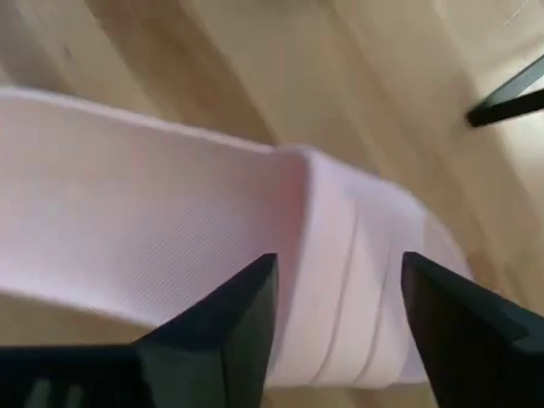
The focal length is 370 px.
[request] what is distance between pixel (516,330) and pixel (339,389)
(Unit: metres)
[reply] 0.160 m
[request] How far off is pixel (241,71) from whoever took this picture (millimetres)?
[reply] 191 mm
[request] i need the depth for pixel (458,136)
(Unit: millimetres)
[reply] 221 mm
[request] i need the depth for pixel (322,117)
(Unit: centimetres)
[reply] 20.1 cm
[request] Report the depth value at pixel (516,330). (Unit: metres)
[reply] 0.059 m
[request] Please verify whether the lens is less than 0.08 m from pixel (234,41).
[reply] No
